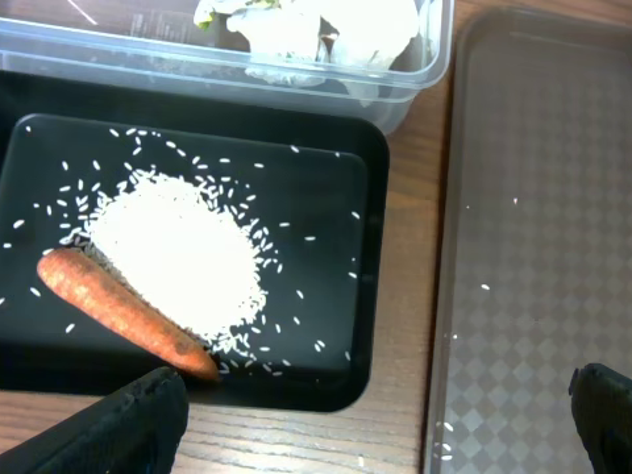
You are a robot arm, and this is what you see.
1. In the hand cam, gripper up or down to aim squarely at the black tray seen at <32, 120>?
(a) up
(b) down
(a) up
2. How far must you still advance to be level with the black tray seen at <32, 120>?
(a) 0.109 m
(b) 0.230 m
(b) 0.230 m
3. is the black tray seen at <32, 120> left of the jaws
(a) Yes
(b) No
(a) Yes
